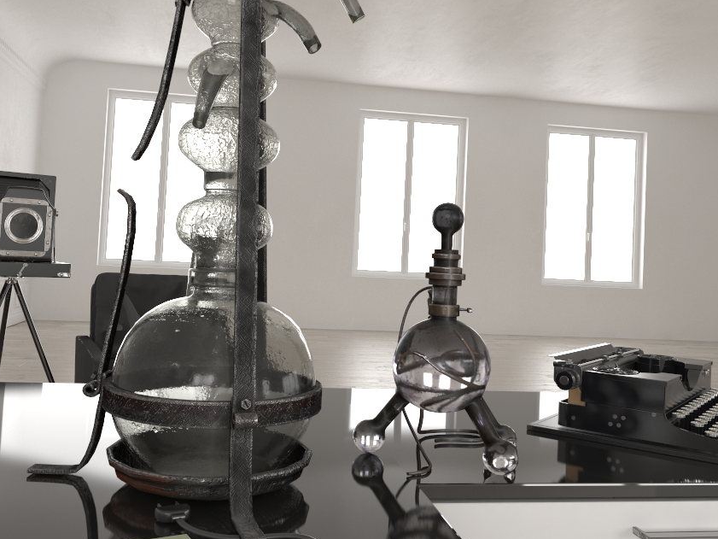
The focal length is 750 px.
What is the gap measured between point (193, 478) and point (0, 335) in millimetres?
4061

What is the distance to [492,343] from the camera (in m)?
10.7

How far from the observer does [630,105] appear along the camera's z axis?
12.2 metres

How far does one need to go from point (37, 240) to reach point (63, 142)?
7.58 metres

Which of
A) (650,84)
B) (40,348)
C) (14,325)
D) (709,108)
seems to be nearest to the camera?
(40,348)

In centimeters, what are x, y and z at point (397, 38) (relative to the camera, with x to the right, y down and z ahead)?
(47, -282, 907)

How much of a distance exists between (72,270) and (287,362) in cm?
1106

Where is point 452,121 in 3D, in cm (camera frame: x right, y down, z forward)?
(151, -239, 1210)

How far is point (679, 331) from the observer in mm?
12748

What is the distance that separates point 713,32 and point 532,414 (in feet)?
27.9

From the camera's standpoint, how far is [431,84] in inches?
449

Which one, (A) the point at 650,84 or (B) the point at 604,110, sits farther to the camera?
(B) the point at 604,110

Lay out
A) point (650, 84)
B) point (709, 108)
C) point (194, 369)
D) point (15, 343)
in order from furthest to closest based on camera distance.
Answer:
1. point (709, 108)
2. point (650, 84)
3. point (15, 343)
4. point (194, 369)

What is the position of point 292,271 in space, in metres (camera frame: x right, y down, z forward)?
(-1.02, 0.02, 11.58)

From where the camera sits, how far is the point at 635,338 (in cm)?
1261

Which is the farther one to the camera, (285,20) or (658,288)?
(658,288)

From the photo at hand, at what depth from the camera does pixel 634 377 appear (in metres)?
1.05

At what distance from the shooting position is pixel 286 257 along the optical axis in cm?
1155

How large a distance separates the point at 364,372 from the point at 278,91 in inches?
222

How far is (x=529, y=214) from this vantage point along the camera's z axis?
1224 centimetres

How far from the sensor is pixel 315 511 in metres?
0.72

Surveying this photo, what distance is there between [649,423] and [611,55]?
9.30 meters

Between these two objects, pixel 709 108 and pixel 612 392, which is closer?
pixel 612 392
